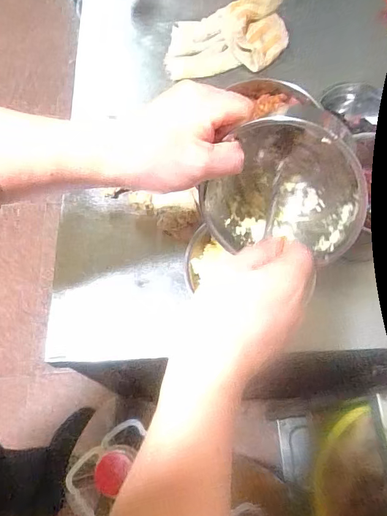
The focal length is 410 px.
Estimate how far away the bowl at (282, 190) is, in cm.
39.8
